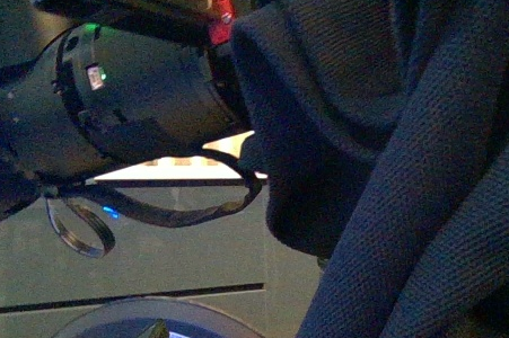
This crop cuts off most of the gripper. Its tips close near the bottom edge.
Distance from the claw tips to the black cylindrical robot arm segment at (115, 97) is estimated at 3.8 inches.
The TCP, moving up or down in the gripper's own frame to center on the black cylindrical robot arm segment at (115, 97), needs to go 1.4 inches up.
